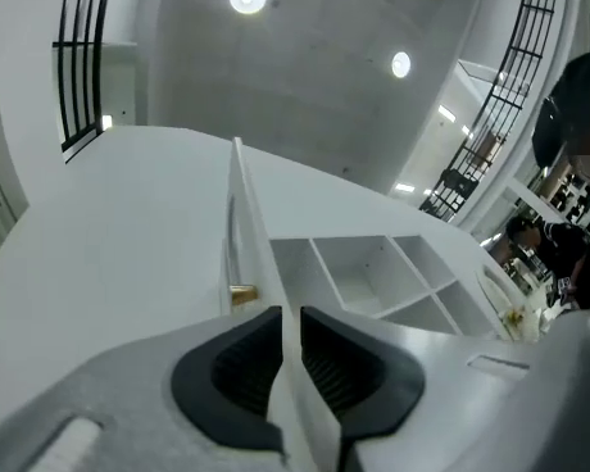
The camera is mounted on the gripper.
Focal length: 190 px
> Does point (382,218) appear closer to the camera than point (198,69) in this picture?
Yep.
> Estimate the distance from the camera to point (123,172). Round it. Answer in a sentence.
The camera is 3 feet from point (123,172).
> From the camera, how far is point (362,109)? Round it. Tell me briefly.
Roughly 13 feet from the viewpoint.
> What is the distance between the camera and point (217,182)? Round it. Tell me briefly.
Looks like 4 feet.
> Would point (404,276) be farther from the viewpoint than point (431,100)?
Nope.
